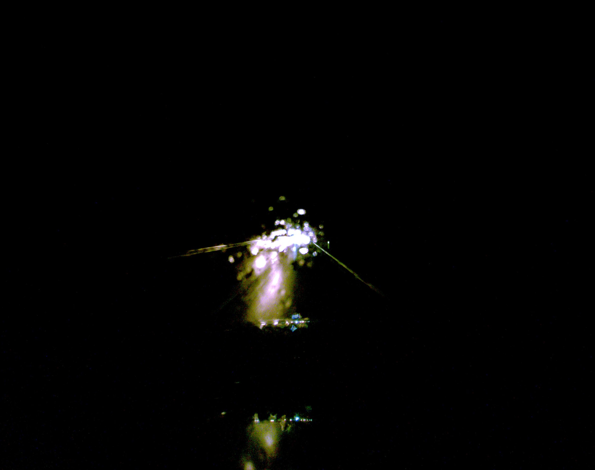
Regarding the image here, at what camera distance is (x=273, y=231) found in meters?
22.3

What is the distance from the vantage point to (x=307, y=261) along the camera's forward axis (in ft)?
40.5

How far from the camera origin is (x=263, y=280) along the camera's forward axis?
731 cm

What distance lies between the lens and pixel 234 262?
11894 millimetres

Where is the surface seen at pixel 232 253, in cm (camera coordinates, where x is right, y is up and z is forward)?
(-610, -176, 1976)

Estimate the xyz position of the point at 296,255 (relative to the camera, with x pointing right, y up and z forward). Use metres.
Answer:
(-0.39, -1.54, 15.90)

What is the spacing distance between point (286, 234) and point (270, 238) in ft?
90.5

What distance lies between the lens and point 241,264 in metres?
11.3

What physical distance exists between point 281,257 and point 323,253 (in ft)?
15.5

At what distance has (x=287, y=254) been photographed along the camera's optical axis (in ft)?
55.0

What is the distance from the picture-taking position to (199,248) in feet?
42.5

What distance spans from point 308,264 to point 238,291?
552cm

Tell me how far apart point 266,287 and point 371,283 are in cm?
311

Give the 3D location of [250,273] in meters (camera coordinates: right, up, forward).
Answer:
(-1.99, -1.52, 8.61)

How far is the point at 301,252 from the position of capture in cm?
1890

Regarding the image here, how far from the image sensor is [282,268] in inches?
385

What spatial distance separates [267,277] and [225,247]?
10777 millimetres
